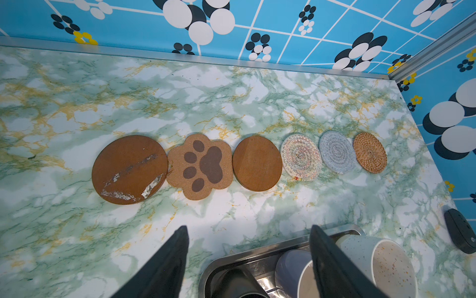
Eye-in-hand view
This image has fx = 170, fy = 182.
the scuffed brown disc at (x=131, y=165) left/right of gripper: left
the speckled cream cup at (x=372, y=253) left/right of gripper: right
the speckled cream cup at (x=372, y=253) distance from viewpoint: 26.1 cm
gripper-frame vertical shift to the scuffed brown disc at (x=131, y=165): down by 7.8 cm
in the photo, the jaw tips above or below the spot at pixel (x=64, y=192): below
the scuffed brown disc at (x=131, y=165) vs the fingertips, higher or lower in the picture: higher
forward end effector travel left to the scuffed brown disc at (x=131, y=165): 17.6 cm
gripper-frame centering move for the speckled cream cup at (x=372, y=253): right by 19.8 cm, down by 17.9 cm
